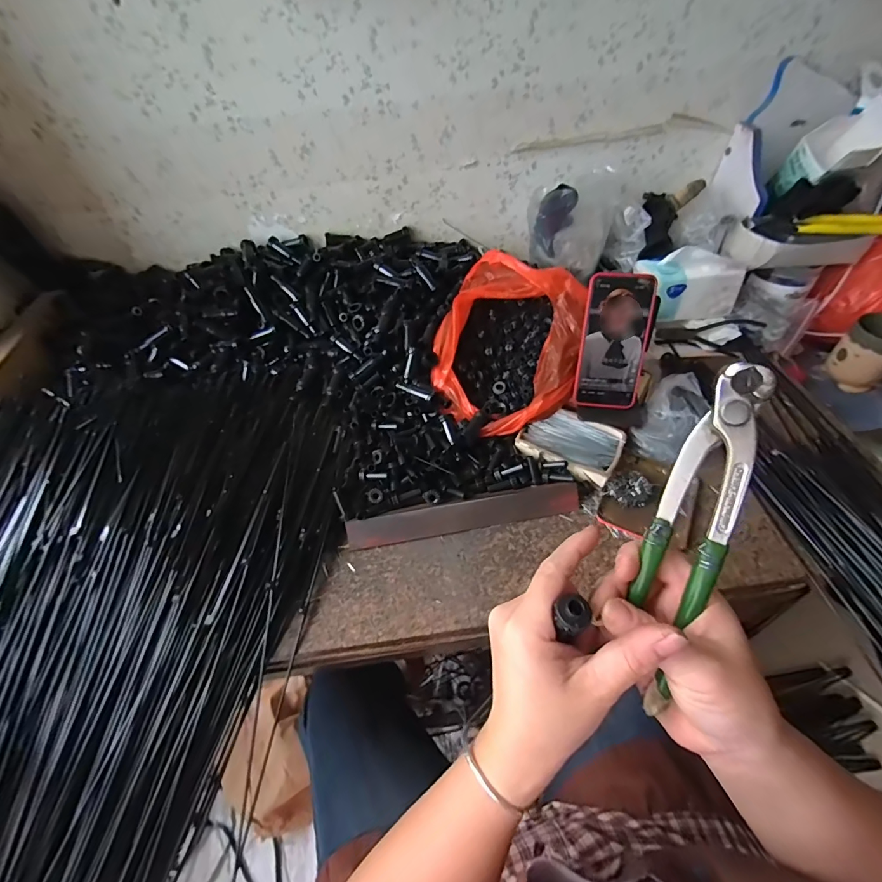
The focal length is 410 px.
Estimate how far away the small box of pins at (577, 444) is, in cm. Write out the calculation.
Edges: (521, 431), (612, 474)
Real size across the line of sight ≈ 13.4 cm
Size in pixels = √((612 − 521)² + (474 − 431)²) = 101 px
Depth = focal length × real size ÷ size in pixels = 410 × 13.4 ÷ 101 = 54.4 cm
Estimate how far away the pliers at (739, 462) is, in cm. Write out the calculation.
Edges: (762, 365), (675, 627)
Real size across the line of sight ≈ 15.4 cm
Size in pixels = √((762 − 675)² + (627 − 365)²) = 276 px
Depth = focal length × real size ÷ size in pixels = 410 × 15.4 ÷ 276 = 22.9 cm
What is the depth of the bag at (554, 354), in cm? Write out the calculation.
Edges: (500, 250), (500, 436)
Real size across the line of sight ≈ 26.2 cm
Size in pixels = 436 − 250 = 186 px
Depth = focal length × real size ÷ size in pixels = 410 × 26.2 ÷ 186 = 57.8 cm
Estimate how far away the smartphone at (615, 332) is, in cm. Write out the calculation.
Edges: (626, 273), (606, 409)
Real size across the line of sight ≈ 17.3 cm
Size in pixels = √((626 − 606)² + (409 − 273)²) = 137 px
Depth = focal length × real size ÷ size in pixels = 410 × 17.3 ÷ 137 = 51.8 cm
